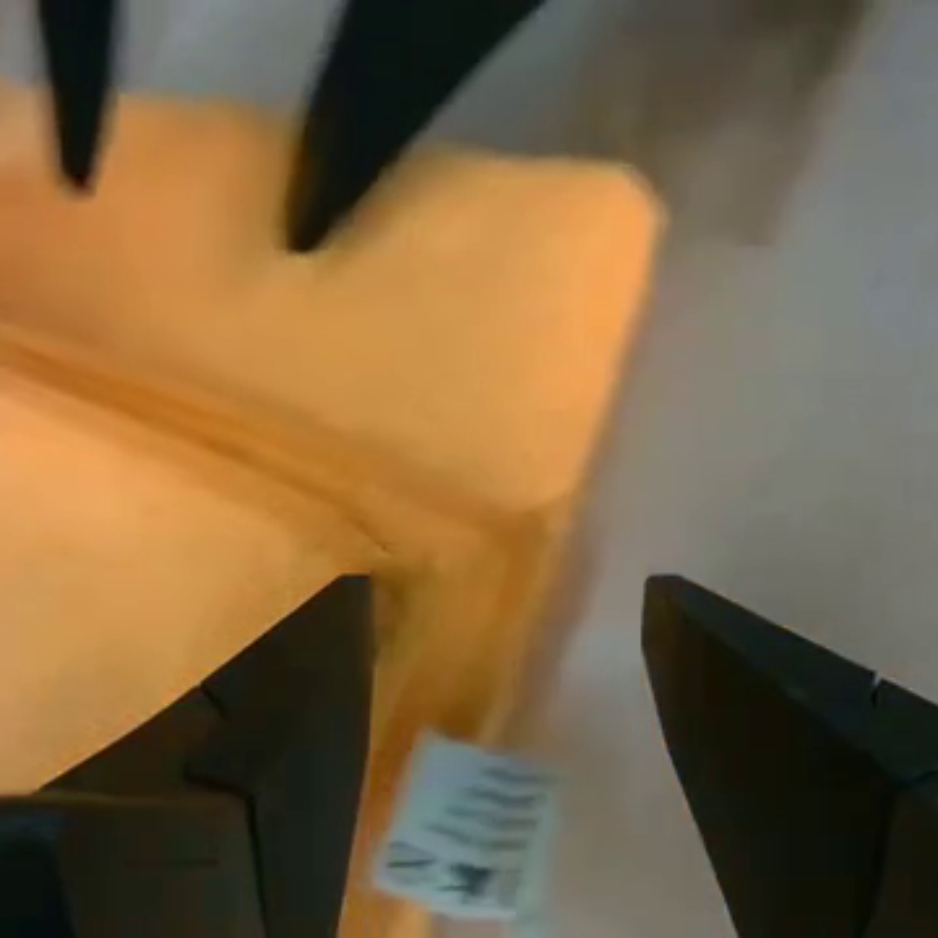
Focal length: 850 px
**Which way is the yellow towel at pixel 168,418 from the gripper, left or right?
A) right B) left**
B

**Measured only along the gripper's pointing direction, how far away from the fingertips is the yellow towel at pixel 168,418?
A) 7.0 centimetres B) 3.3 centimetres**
B

